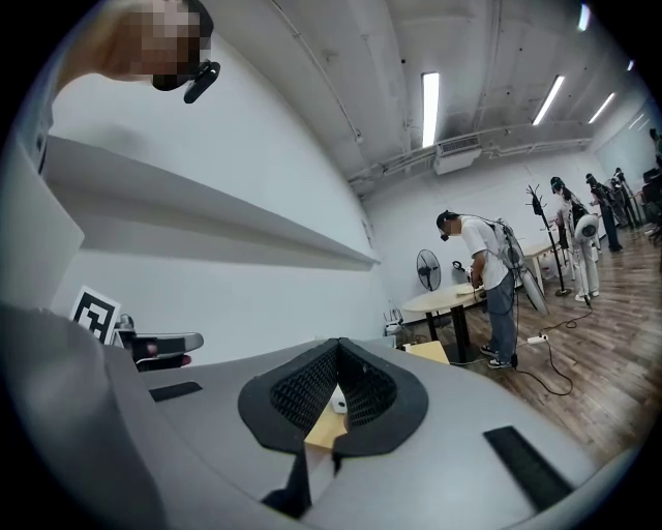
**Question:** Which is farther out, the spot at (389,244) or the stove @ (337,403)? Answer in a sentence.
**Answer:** Of the spot at (389,244) and the stove @ (337,403), the one with the larger depth is the spot at (389,244).

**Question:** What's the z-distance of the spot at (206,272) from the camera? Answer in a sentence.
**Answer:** Seen from the camera, the spot at (206,272) lies at a depth of 40 centimeters.

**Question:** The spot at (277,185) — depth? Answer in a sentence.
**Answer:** The spot at (277,185) is at a depth of 62 centimeters.

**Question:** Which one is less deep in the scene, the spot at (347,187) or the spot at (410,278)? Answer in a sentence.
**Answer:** Between the spot at (347,187) and the spot at (410,278), the one closer to the camera is the spot at (347,187).

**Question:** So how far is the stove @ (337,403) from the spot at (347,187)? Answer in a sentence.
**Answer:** The stove @ (337,403) and the spot at (347,187) are 263 centimeters apart.

